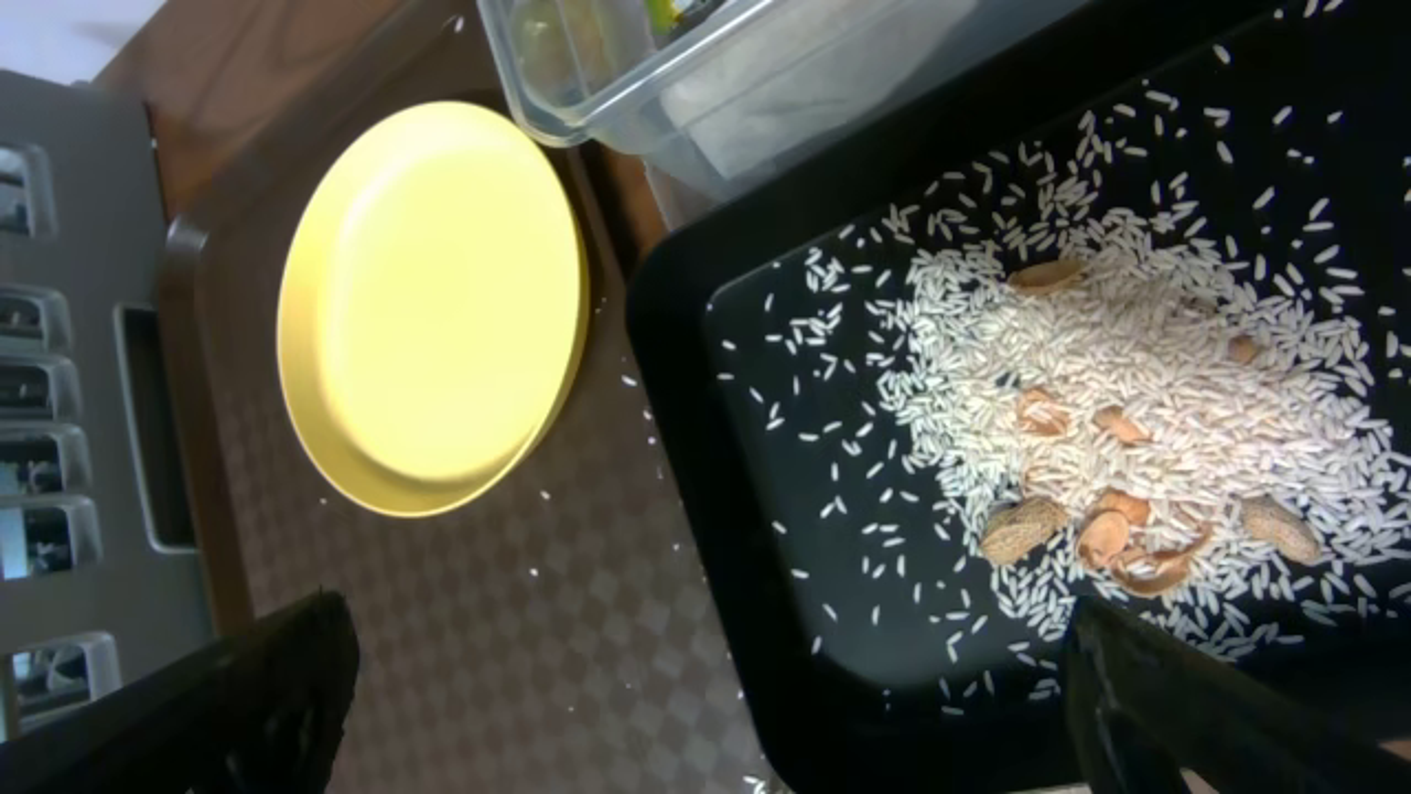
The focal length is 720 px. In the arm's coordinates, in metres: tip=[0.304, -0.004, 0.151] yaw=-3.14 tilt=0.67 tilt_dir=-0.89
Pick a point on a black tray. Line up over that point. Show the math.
Black tray: at (860, 735)
Spot straight below the gripper: (914, 535)
Gap right in the image: about -0.019 m
Gap up in the image: about -0.068 m
Image right, in the arm's axes = (cos(yaw), sin(yaw)) = (cos(-3.14), sin(-3.14)) = (-1.000, -0.002)
Image up, in the arm's axes = (-sin(yaw), cos(yaw)) = (0.002, -1.000)
Move = gap right * image right + gap up * image up = -0.019 * (-1.000, -0.002) + (-0.068) * (0.002, -1.000) = (0.019, 0.068) m
New position = tip + move = (0.304, -0.004) + (0.019, 0.068) = (0.323, 0.064) m
Distance to move = sqrt(0.019^2 + 0.068^2) = 0.071 m
Lined up to begin with (within 0.02 m)? 0.071 >= 0.02, so no
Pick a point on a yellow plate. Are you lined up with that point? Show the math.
Yellow plate: at (433, 296)
Spot straight below the gripper: (914, 535)
Gap right in the image: about -0.215 m
Gap up in the image: about 0.096 m
Image right, in the arm's axes = (cos(yaw), sin(yaw)) = (cos(-3.14), sin(-3.14)) = (-1.000, -0.002)
Image up, in the arm's axes = (-sin(yaw), cos(yaw)) = (0.002, -1.000)
Move = gap right * image right + gap up * image up = -0.215 * (-1.000, -0.002) + 0.096 * (0.002, -1.000) = (0.215, -0.096) m
New position = tip + move = (0.304, -0.004) + (0.215, -0.096) = (0.519, -0.100) m
Distance to move = sqrt(0.215^2 + (-0.096)^2) = 0.235 m
Lined up (within 0.02 m)? 0.235 >= 0.02, so no
